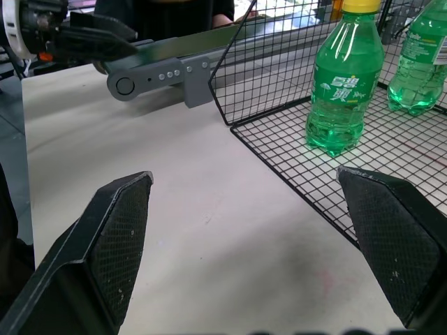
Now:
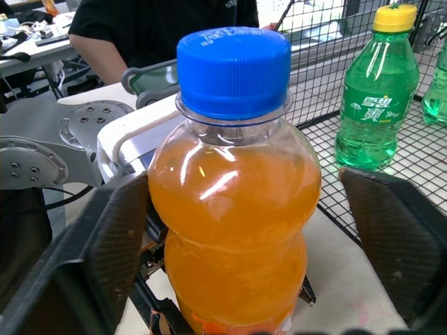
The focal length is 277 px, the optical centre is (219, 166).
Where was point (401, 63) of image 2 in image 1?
[368, 44]
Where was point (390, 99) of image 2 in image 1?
[357, 79]
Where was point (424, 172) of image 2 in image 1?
[388, 153]
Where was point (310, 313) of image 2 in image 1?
[278, 283]
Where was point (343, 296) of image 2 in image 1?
[310, 266]
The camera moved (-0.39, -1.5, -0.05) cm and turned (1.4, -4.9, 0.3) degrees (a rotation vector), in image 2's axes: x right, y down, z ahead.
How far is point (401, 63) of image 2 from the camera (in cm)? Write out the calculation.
Match in image 1: (368, 44)
Lens distortion: small
Corrected for the turn = (368, 44) rotated by (-1.4, 4.9, -0.3) degrees = (398, 45)
Shift in y = 45 - 63 = -18 px
Pixels from centre = 45 - 166 = -121 px
Depth = (focal length * move down - pixels from centre * move ahead) / shift = (277 * (-1.5) - (-121) * (-0.05)) / (-18) = (-415.5 - 6.05) / (-18) = -421.55 / (-18) = 23.4 cm
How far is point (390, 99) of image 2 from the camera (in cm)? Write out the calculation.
Match in image 1: (357, 79)
Lens distortion: small
Corrected for the turn = (357, 79) rotated by (-1.4, 4.9, -0.3) degrees = (386, 82)
Shift in y = 82 - 99 = -17 px
Pixels from centre = 82 - 166 = -84 px
Depth = (focal length * move down - pixels from centre * move ahead) / shift = (277 * (-1.5) - (-84) * (-0.05)) / (-17) = (-415.5 - 4.2) / (-17) = -419.7 / (-17) = 24.7 cm
